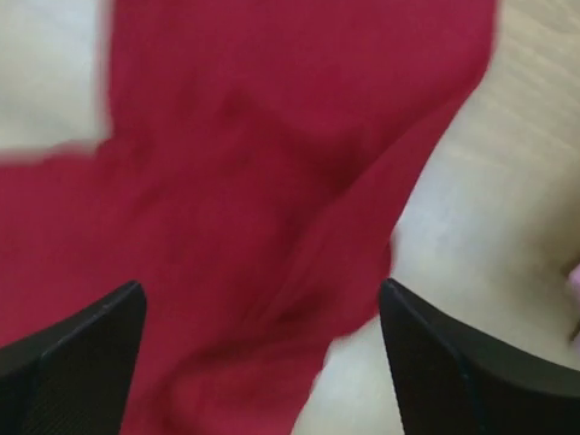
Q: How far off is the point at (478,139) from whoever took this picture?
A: The depth is 236 mm.
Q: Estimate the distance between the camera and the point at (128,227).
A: About 241 mm from the camera.
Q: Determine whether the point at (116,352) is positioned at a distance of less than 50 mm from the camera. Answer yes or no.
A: no
